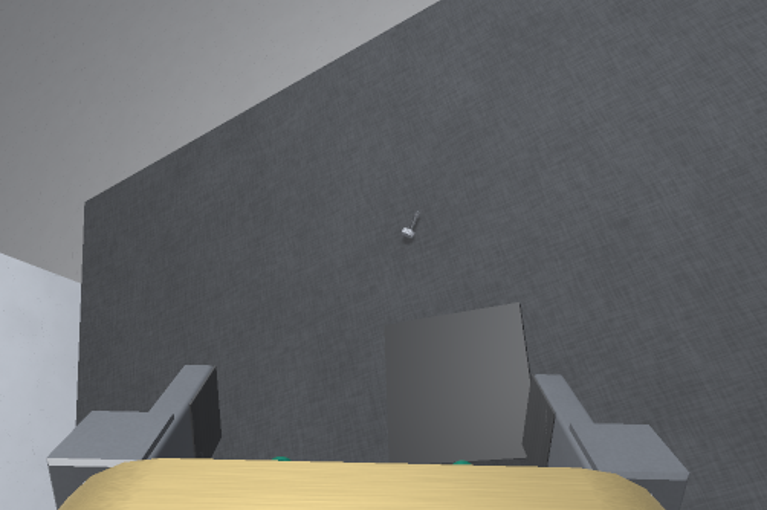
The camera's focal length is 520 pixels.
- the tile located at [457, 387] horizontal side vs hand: right
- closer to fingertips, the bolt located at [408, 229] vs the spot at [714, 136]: the bolt located at [408, 229]
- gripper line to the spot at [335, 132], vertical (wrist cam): up by 2.5 inches
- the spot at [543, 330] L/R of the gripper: right
